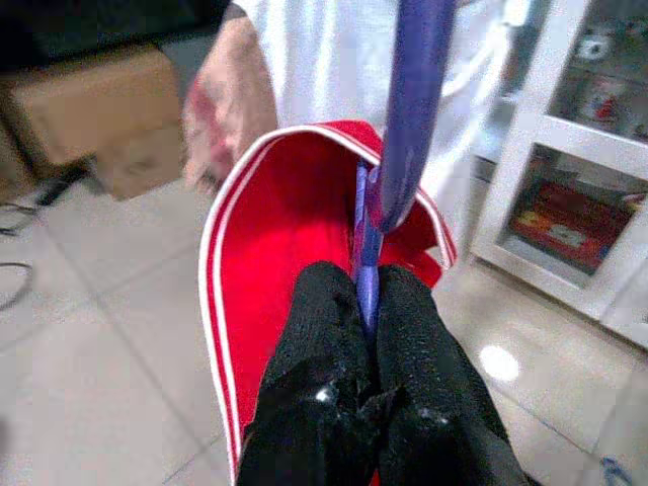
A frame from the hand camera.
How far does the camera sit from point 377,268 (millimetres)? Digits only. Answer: 89
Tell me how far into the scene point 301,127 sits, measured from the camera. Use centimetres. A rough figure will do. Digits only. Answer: 13
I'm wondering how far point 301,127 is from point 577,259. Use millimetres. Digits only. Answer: 1095
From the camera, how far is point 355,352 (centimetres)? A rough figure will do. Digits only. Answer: 7
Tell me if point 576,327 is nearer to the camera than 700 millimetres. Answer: no
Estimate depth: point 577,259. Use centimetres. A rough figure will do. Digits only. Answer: 101
